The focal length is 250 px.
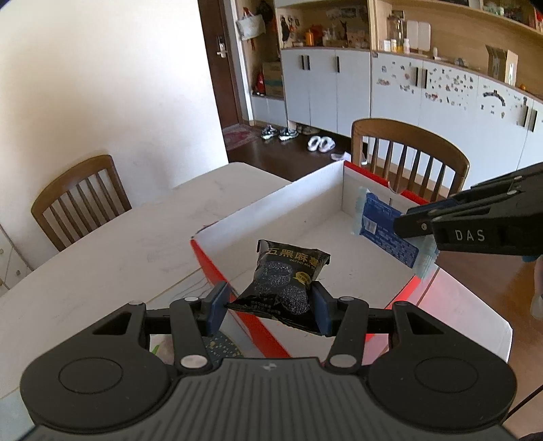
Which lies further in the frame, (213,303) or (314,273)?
(314,273)

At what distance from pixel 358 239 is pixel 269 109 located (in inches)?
106.77

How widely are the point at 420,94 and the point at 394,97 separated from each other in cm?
21.9

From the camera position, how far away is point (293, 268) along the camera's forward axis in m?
0.143

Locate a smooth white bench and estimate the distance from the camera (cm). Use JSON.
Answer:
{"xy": [119, 244], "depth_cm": 46.8}

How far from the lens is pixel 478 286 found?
1.047 metres

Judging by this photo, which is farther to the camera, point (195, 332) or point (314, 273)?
point (314, 273)

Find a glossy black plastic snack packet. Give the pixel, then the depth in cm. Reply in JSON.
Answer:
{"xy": [285, 282], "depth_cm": 13.6}

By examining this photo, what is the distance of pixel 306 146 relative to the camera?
8.123 ft

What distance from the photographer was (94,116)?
0.847 meters

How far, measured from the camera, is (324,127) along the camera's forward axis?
2.276 metres

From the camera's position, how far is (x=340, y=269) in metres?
0.365

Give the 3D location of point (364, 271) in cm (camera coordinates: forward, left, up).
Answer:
(35.6, -14.3, -7.0)

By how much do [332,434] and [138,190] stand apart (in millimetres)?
1324

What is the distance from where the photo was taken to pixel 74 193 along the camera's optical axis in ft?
2.931

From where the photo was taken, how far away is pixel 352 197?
1.395 feet

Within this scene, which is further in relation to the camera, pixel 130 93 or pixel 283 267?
pixel 130 93

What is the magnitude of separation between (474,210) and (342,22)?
8.271ft

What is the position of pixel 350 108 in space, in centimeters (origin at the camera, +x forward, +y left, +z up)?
(191.3, -69.6, 99.2)
